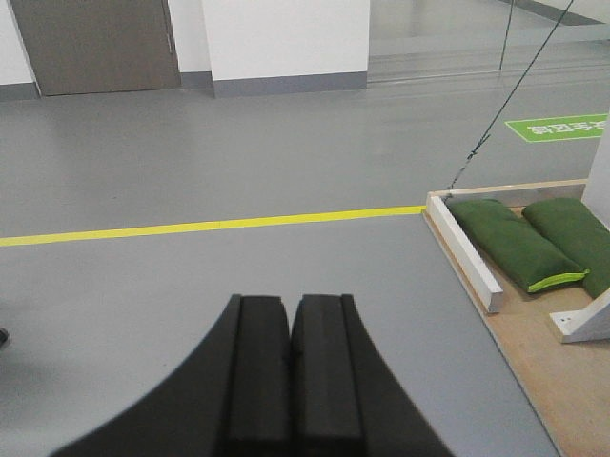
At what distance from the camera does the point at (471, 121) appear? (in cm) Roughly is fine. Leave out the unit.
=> 242
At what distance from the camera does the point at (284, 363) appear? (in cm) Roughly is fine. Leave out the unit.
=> 11
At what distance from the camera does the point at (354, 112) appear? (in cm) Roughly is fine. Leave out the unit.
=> 260
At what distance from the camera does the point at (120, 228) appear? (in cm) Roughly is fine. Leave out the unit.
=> 175
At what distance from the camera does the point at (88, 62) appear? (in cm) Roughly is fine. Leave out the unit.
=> 302
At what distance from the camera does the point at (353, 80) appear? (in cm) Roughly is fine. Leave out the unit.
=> 293
